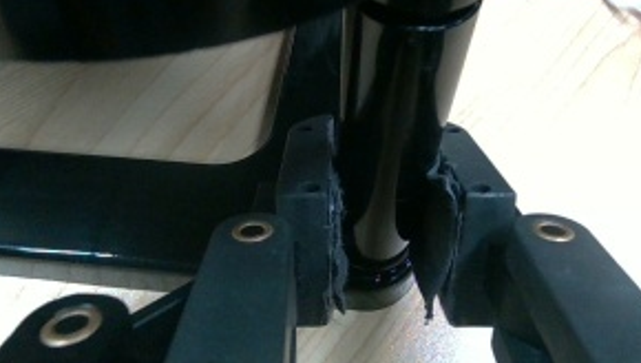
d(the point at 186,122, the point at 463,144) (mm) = 84
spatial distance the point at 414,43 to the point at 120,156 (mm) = 100
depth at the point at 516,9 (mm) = 166
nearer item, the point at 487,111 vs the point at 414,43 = point at 414,43
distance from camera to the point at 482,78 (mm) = 149
